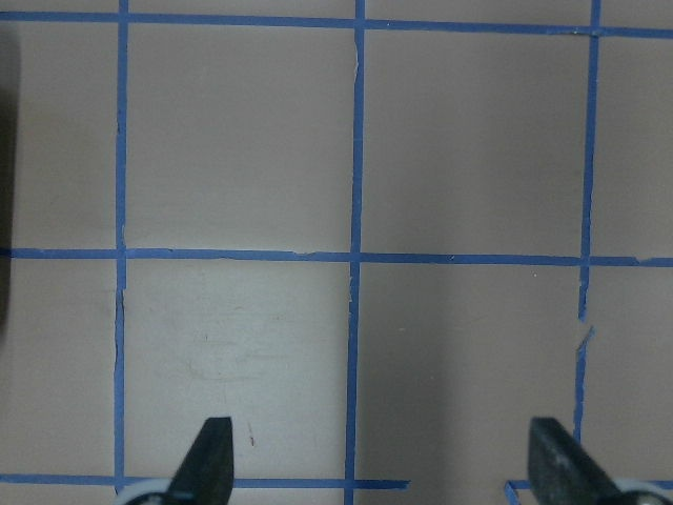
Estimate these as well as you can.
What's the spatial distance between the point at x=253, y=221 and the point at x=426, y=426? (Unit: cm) 28.1 cm.
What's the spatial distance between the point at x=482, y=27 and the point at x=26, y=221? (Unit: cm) 50.8 cm.
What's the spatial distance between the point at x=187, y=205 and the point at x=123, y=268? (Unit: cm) 9.3 cm.
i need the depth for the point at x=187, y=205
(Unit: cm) 50.0 cm.
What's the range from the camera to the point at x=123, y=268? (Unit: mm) 501 mm.
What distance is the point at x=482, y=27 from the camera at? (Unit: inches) 19.7 in.
